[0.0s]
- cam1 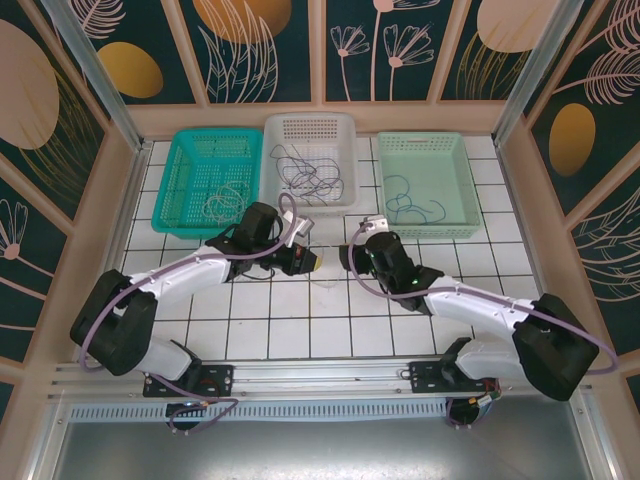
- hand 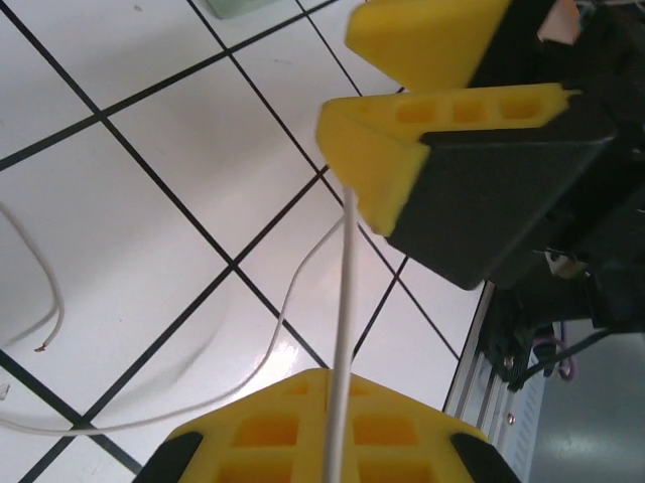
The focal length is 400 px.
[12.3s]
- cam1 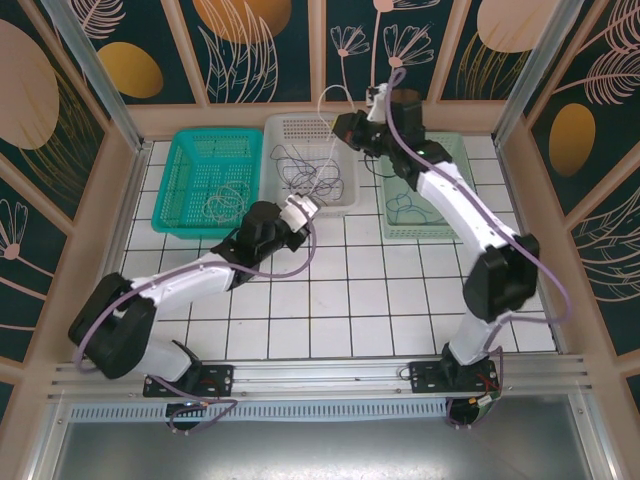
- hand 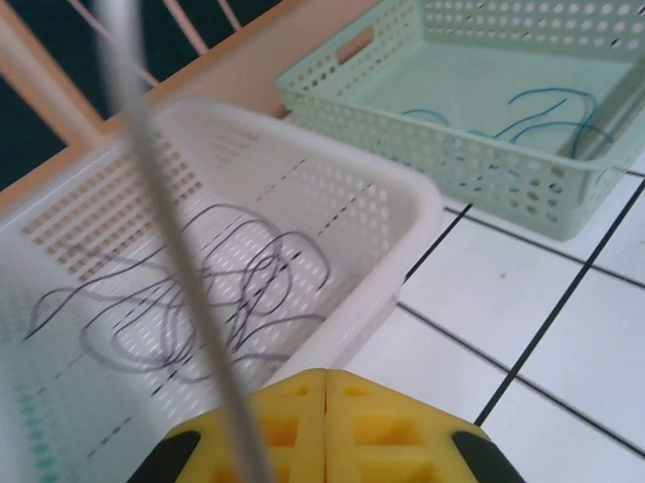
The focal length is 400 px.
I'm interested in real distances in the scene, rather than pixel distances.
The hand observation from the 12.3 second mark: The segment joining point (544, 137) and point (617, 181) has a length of 8.1 cm.
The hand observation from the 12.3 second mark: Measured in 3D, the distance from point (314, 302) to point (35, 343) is 21.1 cm.
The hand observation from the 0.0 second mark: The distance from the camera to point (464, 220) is 10.3 cm.
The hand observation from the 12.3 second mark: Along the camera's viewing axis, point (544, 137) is 36.5 cm out.
